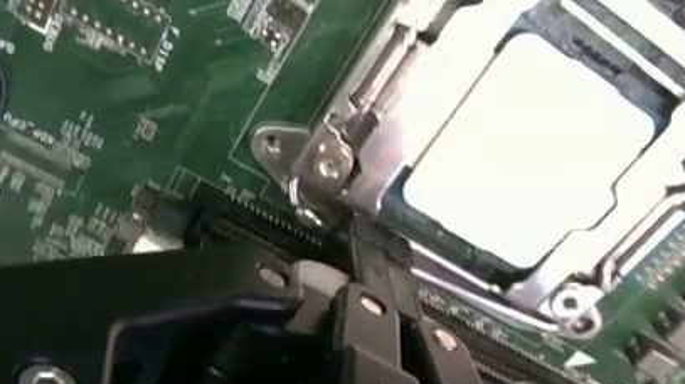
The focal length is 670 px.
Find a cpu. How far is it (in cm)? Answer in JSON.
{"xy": [532, 152], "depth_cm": 14.3}
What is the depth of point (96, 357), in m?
0.079
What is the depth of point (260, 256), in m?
0.119
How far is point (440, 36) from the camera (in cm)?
13.2
